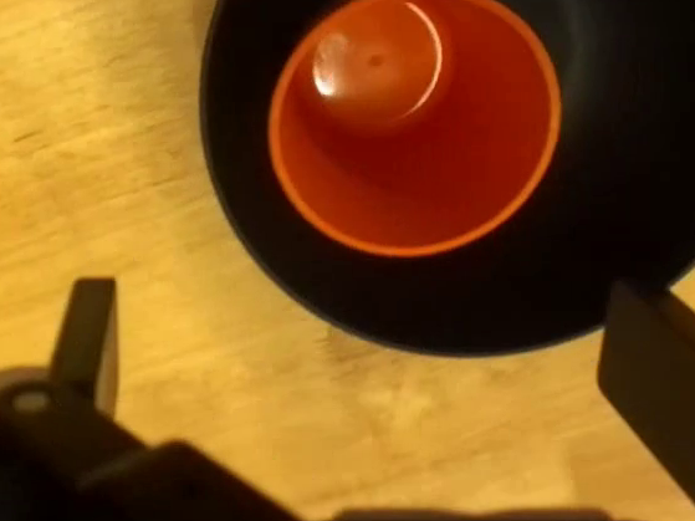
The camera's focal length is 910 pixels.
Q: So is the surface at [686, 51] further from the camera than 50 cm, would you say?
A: No.
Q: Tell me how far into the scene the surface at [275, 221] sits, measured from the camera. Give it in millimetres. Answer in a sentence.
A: The distance between the lens and the surface at [275, 221] is 300 mm.
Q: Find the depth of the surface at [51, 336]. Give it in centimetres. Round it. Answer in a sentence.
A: The surface at [51, 336] has a depth from the camera of 37 cm.
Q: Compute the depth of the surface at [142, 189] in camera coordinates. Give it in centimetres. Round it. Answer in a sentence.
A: The surface at [142, 189] lies at roughly 34 cm from the camera.
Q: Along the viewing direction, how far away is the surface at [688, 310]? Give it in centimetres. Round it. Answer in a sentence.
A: The depth of the surface at [688, 310] is 15 cm.
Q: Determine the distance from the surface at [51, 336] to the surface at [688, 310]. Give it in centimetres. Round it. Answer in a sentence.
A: The distance from the surface at [51, 336] to the surface at [688, 310] is 28 cm.
